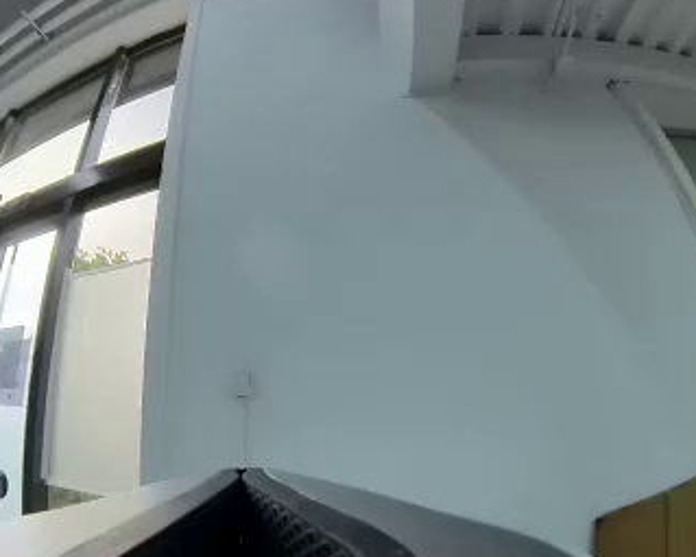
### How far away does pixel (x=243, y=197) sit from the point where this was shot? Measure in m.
About 1.276 m.

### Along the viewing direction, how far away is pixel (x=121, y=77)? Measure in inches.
About 99.1 in.

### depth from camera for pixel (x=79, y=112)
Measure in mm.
About 2423 mm.

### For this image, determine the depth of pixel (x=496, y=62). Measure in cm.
About 140.8 cm.

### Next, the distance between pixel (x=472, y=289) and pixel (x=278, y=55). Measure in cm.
About 157.9 cm.

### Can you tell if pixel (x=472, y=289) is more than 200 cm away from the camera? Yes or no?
No.

